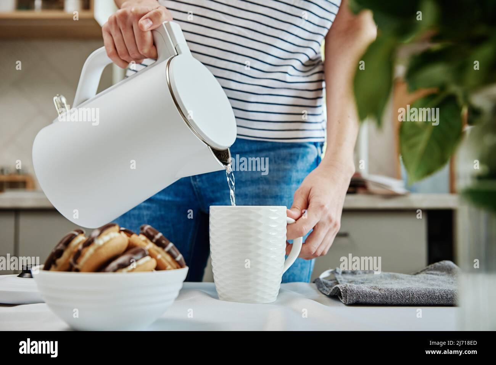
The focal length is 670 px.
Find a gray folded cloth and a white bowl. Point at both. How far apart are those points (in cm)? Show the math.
Gray folded cloth: pixel (394, 287), depth: about 77.8 cm
White bowl: pixel (108, 296), depth: about 59.1 cm
Difference in the image plane: about 29.5 cm
Depth difference = 77.8 - 59.1 = 18.7 cm
Total distance = sqrt(difference in the image plane^2 + depth difference^2) = sqrt(29.5^2 + 18.7^2) = 34.9 cm
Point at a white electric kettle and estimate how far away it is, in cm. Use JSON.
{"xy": [134, 133], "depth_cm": 77.2}
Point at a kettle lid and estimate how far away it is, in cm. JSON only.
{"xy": [202, 100], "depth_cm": 79.7}
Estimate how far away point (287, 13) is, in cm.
103.2
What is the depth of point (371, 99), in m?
0.478
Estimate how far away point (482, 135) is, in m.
0.497
